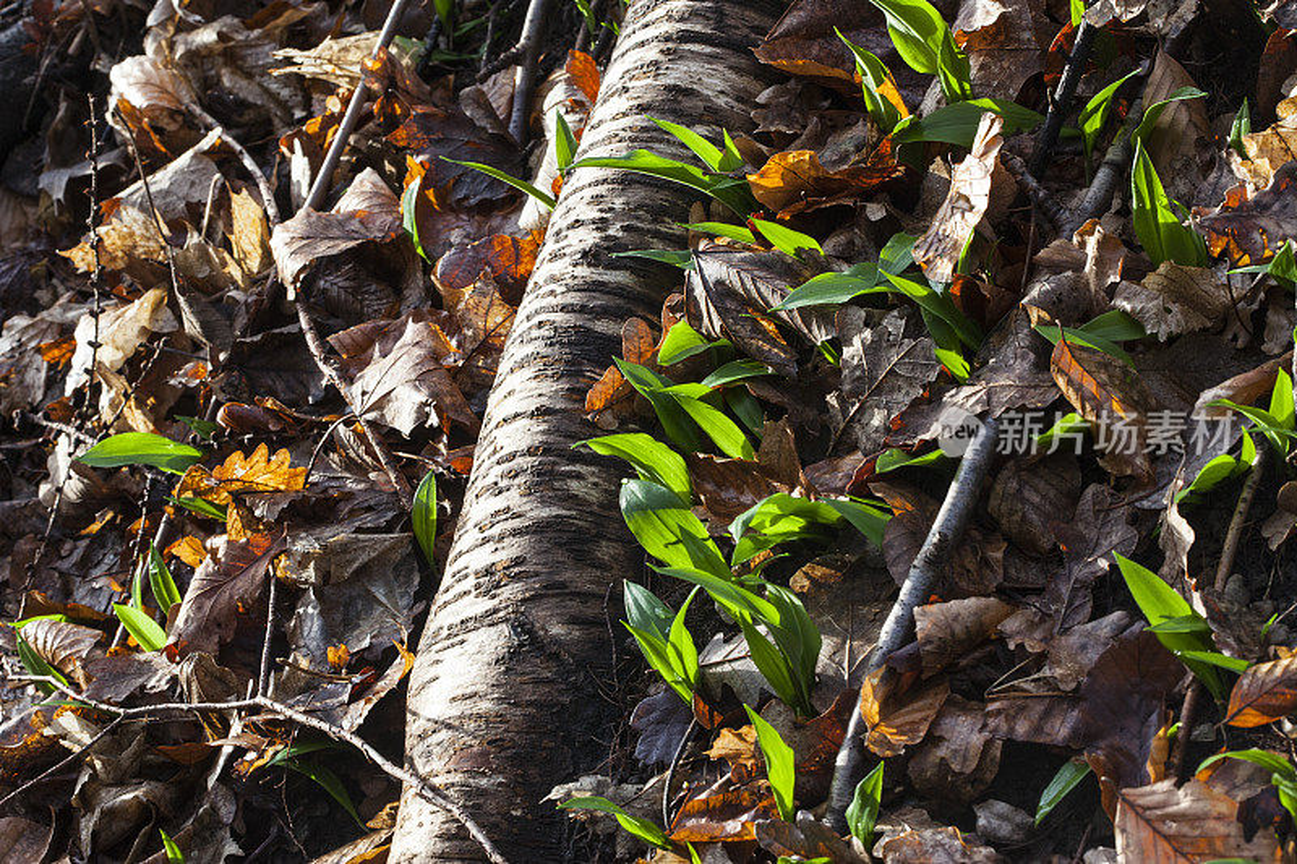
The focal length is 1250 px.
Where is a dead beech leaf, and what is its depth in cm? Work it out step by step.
Position in the image: (962, 205)
Opposite edges: (929, 279), (999, 115)
Span in pixels = √((999 − 929)² + (279 − 115)²) = 178 px
Physical span ≈ 12.0 cm
Depth = focal length × physical span ÷ span in pixels = 1250 × 12.0 ÷ 178 = 84.3 cm
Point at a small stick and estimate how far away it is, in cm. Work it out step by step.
Position in the image: (908, 603)
Opposite edges: (824, 821), (989, 419)
Span in pixels = √((989 − 824)² + (821 − 419)²) = 435 px
Physical span ≈ 25.3 cm
Depth = focal length × physical span ÷ span in pixels = 1250 × 25.3 ÷ 435 = 72.7 cm
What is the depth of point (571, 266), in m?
0.997
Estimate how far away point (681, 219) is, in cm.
102.2
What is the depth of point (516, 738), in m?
0.800
